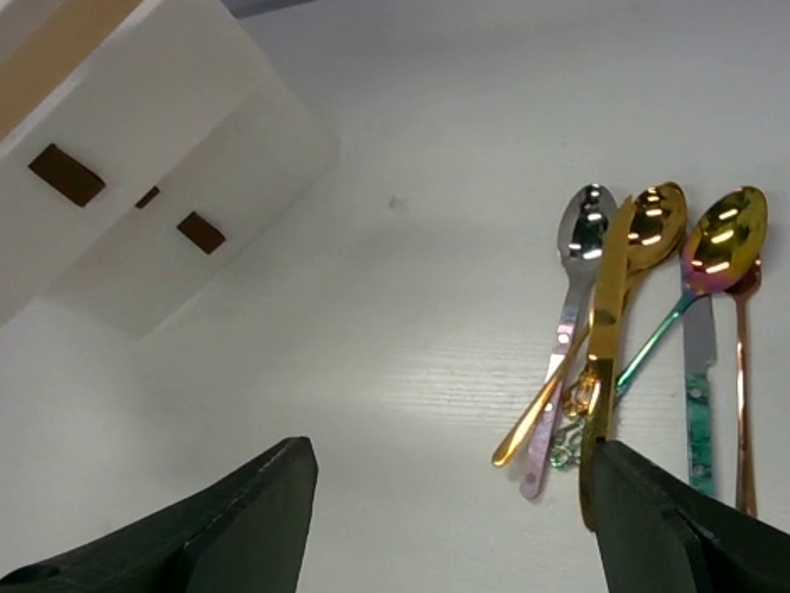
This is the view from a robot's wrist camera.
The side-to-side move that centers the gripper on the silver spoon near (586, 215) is 8.9cm right.
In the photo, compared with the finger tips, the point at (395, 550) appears lower.
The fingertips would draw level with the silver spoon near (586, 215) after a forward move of 27.7cm.
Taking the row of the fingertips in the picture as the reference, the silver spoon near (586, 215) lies above it.
